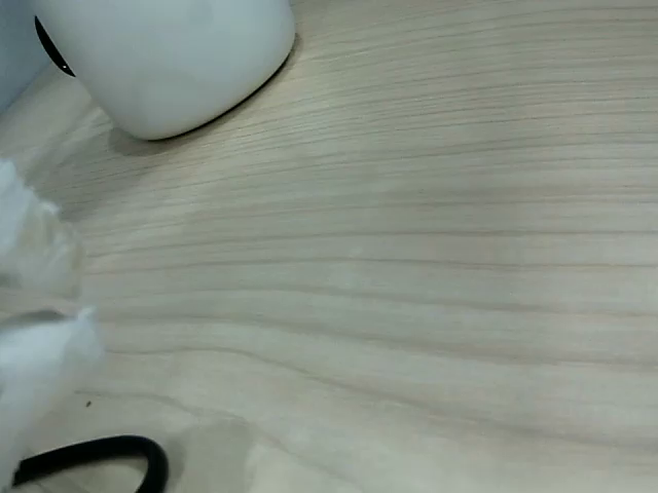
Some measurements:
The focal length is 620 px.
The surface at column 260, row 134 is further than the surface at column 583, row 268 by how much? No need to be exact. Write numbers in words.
Three centimetres
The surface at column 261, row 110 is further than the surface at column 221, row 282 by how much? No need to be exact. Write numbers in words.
Two centimetres
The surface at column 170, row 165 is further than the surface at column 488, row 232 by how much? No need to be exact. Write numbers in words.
Three centimetres
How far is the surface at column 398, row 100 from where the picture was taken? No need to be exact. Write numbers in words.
Seven centimetres
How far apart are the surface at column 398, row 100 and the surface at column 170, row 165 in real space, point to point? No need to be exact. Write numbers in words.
Three centimetres
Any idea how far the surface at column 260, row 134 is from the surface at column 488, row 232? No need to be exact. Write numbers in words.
Four centimetres
